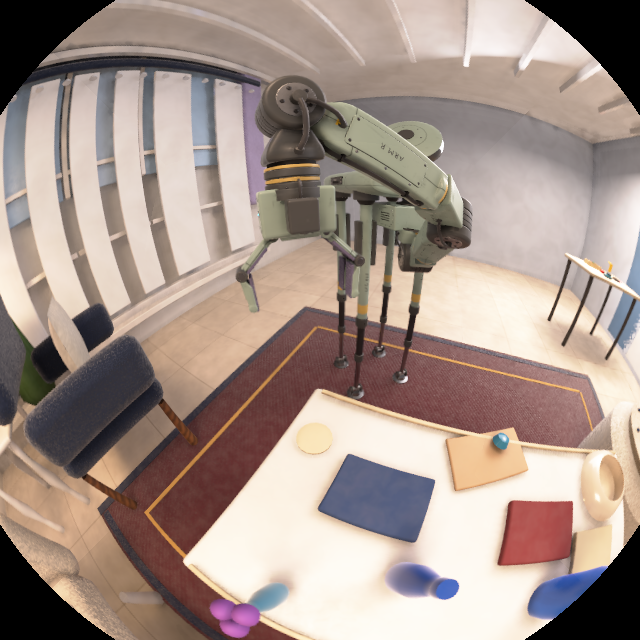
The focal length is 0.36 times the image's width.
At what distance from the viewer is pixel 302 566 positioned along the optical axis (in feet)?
0.905

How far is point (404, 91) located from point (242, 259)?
11.692ft

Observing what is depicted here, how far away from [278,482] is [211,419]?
2.636 ft

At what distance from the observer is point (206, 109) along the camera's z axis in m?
1.411

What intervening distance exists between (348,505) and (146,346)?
2083 millimetres

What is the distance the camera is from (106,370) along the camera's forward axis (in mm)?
466

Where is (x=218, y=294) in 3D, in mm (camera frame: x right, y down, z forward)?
(-1164, -293, 2440)

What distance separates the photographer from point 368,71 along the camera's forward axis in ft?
5.277

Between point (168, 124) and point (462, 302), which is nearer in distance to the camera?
point (168, 124)

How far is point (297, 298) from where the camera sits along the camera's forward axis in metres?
2.231

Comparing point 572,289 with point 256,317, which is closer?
point 256,317

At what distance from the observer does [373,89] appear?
214.6 cm

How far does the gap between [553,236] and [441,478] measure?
4.331 m

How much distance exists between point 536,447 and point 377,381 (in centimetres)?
94.5

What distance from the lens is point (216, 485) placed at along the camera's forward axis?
764mm

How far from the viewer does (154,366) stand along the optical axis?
1443mm

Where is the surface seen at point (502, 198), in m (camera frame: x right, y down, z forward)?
(2.870, -1.911, 2.424)

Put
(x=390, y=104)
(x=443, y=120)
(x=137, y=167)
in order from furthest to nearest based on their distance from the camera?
(x=390, y=104) → (x=443, y=120) → (x=137, y=167)

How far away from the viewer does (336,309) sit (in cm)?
201.8

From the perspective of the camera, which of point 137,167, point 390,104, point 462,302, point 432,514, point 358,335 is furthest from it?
point 390,104

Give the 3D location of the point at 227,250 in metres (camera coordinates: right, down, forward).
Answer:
(-1.093, -0.821, 2.469)

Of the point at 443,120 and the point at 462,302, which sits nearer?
the point at 462,302

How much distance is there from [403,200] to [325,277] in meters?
1.981
